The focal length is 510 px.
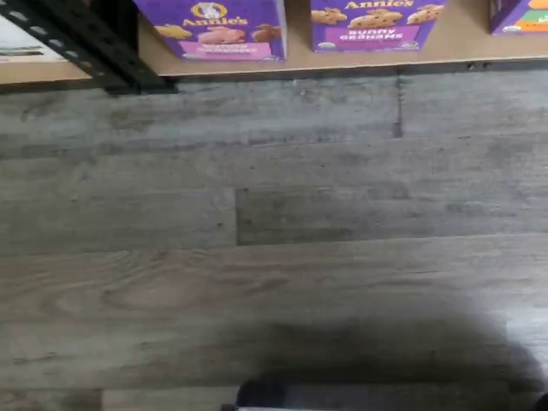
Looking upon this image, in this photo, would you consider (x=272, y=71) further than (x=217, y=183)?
No

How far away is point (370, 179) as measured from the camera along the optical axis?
731 mm

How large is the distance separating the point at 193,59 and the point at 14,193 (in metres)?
0.344

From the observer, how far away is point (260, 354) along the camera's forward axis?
731 mm

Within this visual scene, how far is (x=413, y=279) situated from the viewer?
718 millimetres

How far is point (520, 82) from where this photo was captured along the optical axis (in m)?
0.723

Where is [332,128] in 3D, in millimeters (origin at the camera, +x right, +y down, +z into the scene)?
(74, -124, 740)

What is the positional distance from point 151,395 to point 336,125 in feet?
1.530

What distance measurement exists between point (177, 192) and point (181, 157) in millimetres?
52

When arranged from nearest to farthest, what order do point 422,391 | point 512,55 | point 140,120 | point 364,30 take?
point 364,30 → point 512,55 → point 422,391 → point 140,120

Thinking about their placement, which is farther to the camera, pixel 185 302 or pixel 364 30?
pixel 185 302

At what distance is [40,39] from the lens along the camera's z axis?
1.832 ft

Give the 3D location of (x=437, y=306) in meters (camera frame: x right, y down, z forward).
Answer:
(0.215, 0.126, 0.714)

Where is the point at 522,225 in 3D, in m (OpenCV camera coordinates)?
(0.330, 0.015, 0.712)

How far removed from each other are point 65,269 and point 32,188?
130 millimetres

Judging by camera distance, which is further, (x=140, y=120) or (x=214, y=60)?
(x=140, y=120)

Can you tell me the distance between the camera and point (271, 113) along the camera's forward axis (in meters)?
0.749

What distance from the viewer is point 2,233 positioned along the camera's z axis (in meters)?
0.771

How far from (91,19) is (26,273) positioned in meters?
0.422

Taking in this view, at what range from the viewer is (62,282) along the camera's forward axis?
2.492ft

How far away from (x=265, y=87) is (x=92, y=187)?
292mm

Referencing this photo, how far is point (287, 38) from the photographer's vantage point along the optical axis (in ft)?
2.225

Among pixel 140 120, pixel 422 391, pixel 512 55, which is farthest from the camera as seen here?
pixel 140 120
